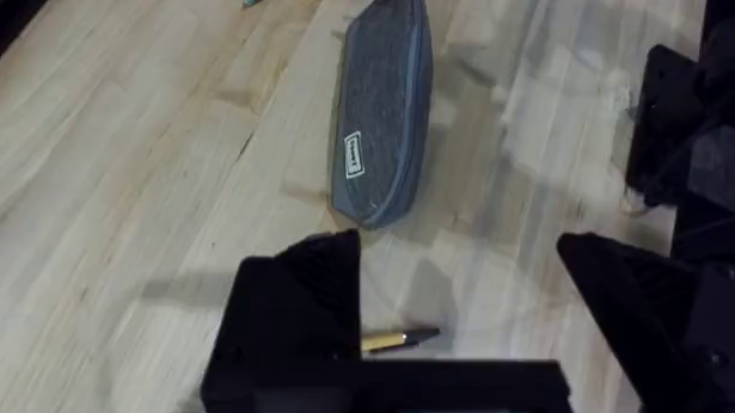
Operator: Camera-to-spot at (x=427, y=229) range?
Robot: 16.4 in
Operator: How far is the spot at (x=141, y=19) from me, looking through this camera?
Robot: 16.0 in
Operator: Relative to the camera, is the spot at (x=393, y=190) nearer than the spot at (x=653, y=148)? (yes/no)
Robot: yes
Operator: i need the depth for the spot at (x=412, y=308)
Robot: 15.4 in
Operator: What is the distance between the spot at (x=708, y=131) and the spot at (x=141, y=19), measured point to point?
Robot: 22.3 in
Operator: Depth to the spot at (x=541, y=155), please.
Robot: 18.5 in
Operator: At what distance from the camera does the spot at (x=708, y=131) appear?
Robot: 17.5 in
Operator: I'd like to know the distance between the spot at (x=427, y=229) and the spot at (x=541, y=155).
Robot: 6.3 in
